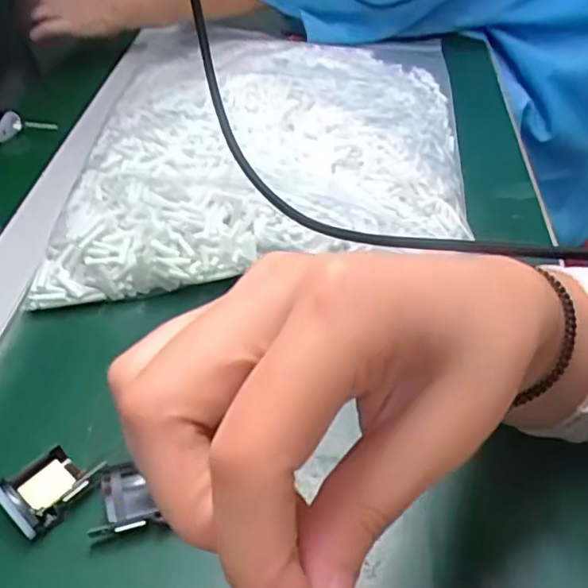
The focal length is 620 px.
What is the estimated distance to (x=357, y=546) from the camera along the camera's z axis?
0.128m

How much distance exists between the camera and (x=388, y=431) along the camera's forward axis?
13.8cm

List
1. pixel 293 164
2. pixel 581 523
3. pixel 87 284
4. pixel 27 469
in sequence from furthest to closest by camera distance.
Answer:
1. pixel 293 164
2. pixel 87 284
3. pixel 27 469
4. pixel 581 523

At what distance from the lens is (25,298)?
17.23 inches

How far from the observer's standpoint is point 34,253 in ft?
1.499

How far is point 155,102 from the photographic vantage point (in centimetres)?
57.2

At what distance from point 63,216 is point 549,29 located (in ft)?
2.011

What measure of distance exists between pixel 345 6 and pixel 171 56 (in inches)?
8.23

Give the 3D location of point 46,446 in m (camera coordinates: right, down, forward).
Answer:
(-0.144, 0.089, 0.360)

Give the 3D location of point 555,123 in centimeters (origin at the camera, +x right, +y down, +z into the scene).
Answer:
(34.7, -22.6, 81.9)

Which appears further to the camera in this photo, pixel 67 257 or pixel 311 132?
pixel 311 132

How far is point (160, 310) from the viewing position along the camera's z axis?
0.443 metres

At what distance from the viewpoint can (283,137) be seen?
520 mm

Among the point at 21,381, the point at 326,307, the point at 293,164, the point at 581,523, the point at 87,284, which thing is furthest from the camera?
the point at 293,164

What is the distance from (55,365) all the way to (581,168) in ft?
2.594

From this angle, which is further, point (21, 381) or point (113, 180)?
point (113, 180)

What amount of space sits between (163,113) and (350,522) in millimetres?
489

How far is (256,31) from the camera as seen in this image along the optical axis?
73.7 centimetres

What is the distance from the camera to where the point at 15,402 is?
38.1 centimetres

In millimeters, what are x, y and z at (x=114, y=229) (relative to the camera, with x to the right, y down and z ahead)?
(-131, -47, 450)

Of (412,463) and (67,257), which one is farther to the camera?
(67,257)

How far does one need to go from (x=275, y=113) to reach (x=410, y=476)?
461 millimetres

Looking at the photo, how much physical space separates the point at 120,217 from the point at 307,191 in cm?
14.2
